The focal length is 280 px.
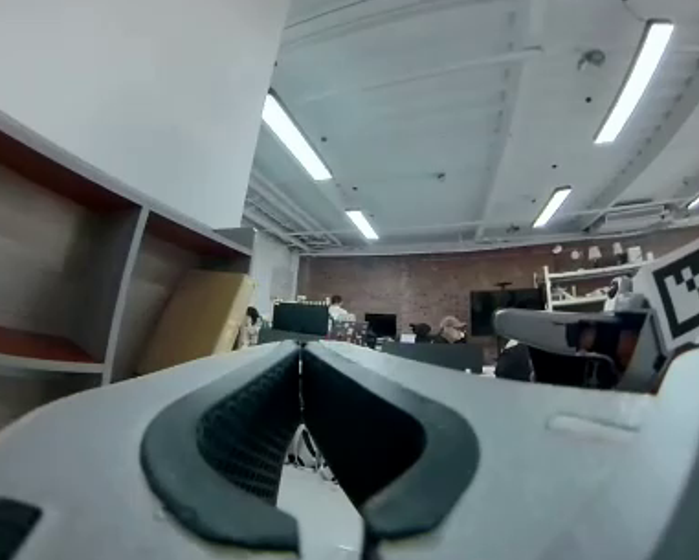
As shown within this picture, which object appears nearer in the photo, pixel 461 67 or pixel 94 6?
pixel 94 6

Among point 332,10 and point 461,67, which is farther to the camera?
point 461,67

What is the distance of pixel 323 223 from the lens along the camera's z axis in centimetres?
476.7

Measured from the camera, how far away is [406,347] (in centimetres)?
238.3

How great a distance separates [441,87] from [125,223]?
2337 millimetres

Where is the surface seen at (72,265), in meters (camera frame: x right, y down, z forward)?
(-0.406, 0.004, 0.295)

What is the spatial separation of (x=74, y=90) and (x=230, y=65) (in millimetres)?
471

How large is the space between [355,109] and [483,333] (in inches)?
157.55

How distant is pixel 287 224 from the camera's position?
15.239 ft

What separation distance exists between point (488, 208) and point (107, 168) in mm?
4242

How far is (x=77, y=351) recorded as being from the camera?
260mm

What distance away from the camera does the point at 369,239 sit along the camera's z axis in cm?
502.1

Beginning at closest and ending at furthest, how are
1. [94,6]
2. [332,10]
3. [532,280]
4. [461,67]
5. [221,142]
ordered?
[94,6]
[221,142]
[332,10]
[461,67]
[532,280]

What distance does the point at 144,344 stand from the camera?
1.433ft

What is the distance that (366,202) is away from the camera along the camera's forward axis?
396.2 centimetres

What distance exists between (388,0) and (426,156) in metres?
1.79

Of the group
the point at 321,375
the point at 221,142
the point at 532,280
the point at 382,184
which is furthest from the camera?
the point at 532,280

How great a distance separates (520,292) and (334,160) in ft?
12.59

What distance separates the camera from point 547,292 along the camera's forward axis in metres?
4.27

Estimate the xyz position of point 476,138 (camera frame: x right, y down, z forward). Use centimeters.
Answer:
(131.3, -132.8, 245.5)

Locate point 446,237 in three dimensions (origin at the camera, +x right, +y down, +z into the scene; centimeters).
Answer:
(174.2, -70.0, 489.5)

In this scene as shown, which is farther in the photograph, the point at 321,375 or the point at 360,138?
the point at 360,138

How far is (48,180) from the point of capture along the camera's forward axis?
0.21 metres
